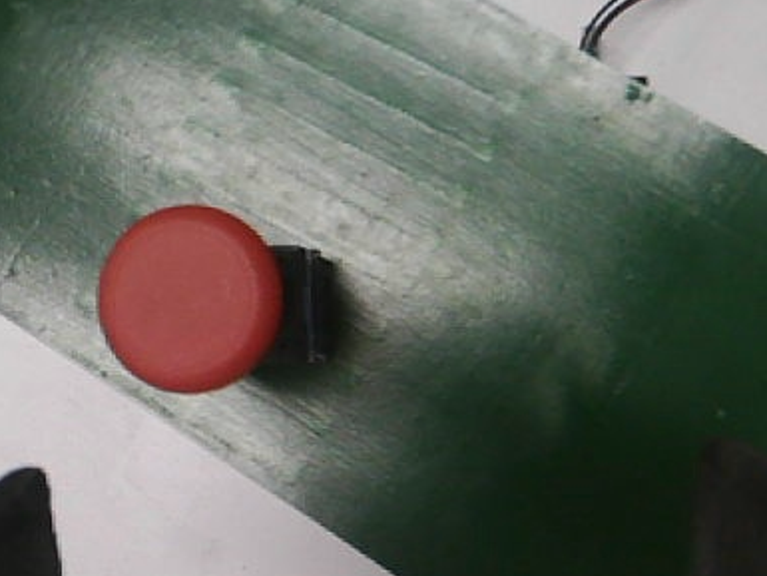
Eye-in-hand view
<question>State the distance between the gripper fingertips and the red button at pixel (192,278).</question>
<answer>7.8 cm</answer>
